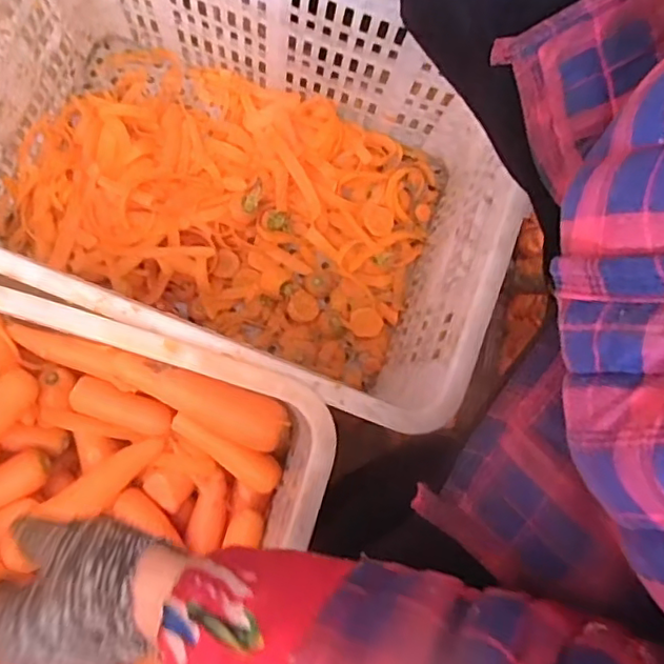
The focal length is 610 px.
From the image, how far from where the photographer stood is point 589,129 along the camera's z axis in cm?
36.3

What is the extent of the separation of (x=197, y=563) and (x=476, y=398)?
0.489m

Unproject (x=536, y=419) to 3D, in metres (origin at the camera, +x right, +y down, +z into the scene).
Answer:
(0.103, 0.043, 0.326)

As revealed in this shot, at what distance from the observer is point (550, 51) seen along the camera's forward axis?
0.365 meters

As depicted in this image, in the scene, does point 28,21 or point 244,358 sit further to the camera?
point 28,21

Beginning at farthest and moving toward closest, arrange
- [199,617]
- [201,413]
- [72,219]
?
1. [72,219]
2. [201,413]
3. [199,617]

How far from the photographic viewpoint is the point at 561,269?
252mm

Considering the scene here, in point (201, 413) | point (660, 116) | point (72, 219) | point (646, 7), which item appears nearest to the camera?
point (660, 116)

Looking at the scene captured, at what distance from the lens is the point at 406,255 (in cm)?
74.6

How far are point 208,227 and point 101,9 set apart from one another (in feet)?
0.969

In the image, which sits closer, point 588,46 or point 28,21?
point 588,46

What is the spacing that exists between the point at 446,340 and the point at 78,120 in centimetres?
52.1

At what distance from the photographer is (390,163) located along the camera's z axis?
75.4 centimetres

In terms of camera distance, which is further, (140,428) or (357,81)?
(357,81)

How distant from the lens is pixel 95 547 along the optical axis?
1.029 ft

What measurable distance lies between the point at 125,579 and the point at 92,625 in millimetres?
28

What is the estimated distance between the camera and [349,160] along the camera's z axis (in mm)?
734

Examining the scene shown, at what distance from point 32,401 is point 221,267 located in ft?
0.831

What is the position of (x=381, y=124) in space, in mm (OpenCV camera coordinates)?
(60, -253, 732)

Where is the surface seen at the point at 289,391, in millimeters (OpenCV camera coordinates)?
(-32, 43, 458)

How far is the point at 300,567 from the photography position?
0.316m

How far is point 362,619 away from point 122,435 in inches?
15.94

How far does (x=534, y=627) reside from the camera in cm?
27.0
